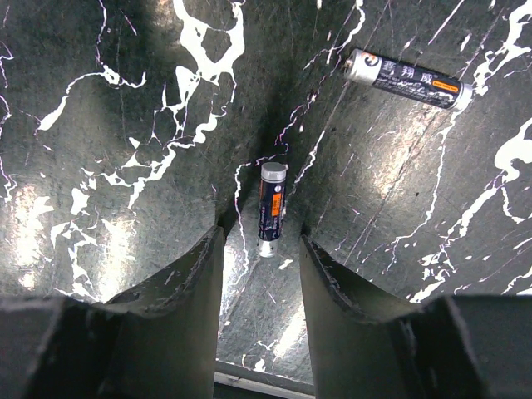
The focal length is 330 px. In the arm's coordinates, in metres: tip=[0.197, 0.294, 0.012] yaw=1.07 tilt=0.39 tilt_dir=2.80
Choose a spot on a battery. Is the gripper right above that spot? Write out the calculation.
Battery: at (272, 204)
Spot straight below the gripper: (265, 245)
Error right in the picture ≈ 0.004 m
Error up in the picture ≈ 0.025 m
Picture right, in the arm's axes = (cos(yaw), sin(yaw)) = (cos(1.07), sin(1.07)) = (0.480, 0.877)
Picture up, in the arm's axes = (-sin(yaw), cos(yaw)) = (-0.877, 0.480)
Move = error right · picture right + error up · picture up = 0.004 · (0.480, 0.877) + 0.025 · (-0.877, 0.480) = (-0.020, 0.016) m
Goal = tip + move = (0.197, 0.294) + (-0.020, 0.016) = (0.177, 0.310) m
Length of the move = √((-0.020)² + 0.016²) = 0.026 m
Lined up (within 0.02 m)? 0.026 ≥ 0.02, so no
